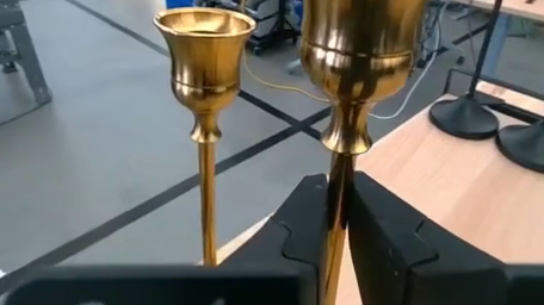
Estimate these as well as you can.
The axial distance from the jaws to the gold candle stick holder at <211, 24> is 3.0 centimeters.
The lateral shift required before the jaws line up with the gold candle stick holder at <211, 24> is 4.0 centimeters to the left.
